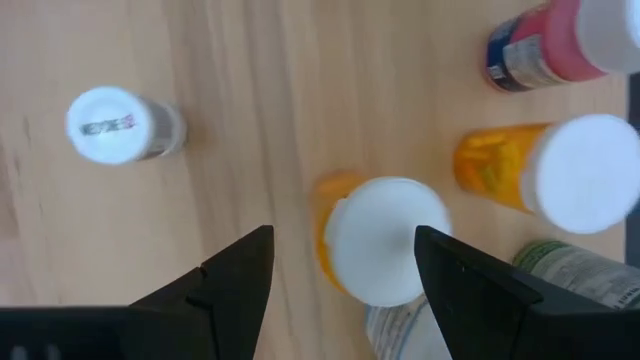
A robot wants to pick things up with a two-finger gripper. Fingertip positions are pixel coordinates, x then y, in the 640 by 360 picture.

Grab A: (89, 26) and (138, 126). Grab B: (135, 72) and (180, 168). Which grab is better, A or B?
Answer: B

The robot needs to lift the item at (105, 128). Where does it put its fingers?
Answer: [[133, 51], [147, 199]]

